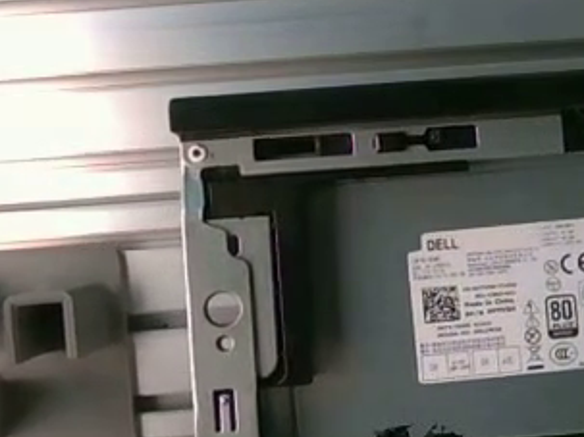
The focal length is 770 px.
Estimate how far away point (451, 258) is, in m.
0.216
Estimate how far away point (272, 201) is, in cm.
20.5
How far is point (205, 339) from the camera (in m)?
0.200
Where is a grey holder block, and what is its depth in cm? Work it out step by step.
Location: (78, 322)
Edge pixels: (4, 331), (121, 317)
Apparent span = √((121 - 4)² + (331 - 317)²) = 118 px
Physical span ≈ 5.5 cm
Distance = focal length · physical span / apparent span = 770 · 5.5 / 118 = 35.9 cm
